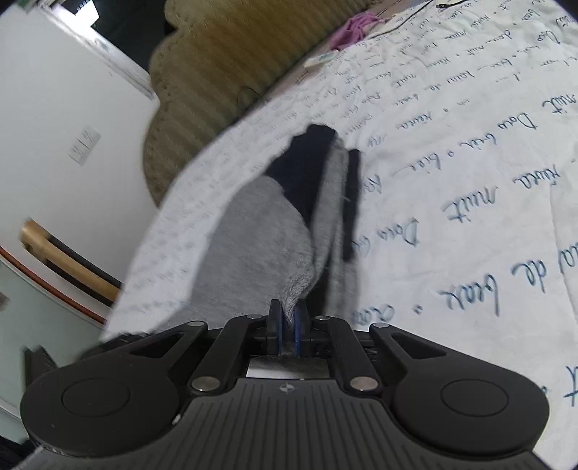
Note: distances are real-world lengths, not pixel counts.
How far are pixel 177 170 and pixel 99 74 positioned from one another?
2.094 ft

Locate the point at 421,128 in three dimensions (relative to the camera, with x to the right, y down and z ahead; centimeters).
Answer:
(13.4, -11.5, 22.7)

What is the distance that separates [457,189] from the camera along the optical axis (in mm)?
166

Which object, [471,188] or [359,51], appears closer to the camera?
[471,188]

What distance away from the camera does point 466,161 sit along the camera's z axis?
0.559 feet

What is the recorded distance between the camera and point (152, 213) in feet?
3.632

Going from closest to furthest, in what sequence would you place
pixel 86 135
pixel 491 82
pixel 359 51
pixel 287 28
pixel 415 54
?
pixel 491 82 < pixel 415 54 < pixel 359 51 < pixel 86 135 < pixel 287 28

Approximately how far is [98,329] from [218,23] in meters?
1.634

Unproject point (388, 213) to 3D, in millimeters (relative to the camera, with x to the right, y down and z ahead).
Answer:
(82, -24, 205)

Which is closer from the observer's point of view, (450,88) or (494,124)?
(494,124)

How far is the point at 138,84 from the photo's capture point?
0.916 metres

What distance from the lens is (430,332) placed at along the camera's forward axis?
13.0 centimetres

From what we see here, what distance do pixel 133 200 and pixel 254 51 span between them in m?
0.896

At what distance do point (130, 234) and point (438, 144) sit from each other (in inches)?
48.22

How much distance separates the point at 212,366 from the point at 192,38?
1.323 meters

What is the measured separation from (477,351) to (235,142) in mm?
711

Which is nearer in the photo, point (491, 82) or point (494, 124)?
point (494, 124)

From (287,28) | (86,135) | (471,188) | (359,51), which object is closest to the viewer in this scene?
(471,188)

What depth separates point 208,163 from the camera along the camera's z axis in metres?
0.765

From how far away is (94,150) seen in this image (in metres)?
0.910

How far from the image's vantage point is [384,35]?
0.463m

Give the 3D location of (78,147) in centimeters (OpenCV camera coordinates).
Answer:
(-92.4, -42.7, 86.9)

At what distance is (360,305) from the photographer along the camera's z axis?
177mm
